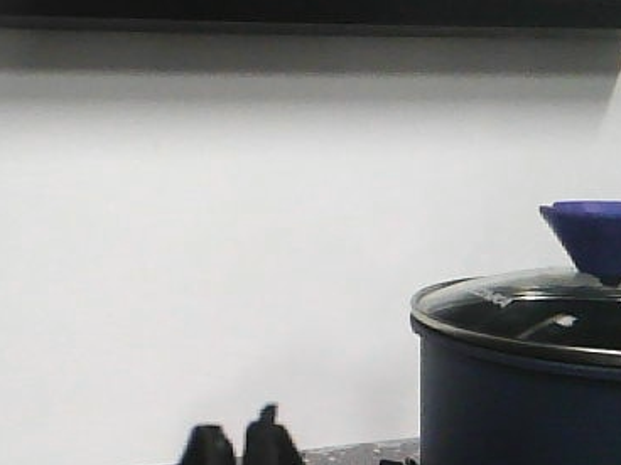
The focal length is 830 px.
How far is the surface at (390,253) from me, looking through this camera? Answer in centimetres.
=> Looks like 63.6 centimetres.
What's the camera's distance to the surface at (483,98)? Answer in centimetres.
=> Depth: 65.0 centimetres.
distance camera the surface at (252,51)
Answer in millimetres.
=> The surface at (252,51) sits about 583 millimetres away.
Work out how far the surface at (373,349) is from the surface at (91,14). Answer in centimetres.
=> roughly 32.3 centimetres
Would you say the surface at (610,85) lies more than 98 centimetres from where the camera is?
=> No
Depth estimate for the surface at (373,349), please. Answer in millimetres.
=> 640 millimetres from the camera.
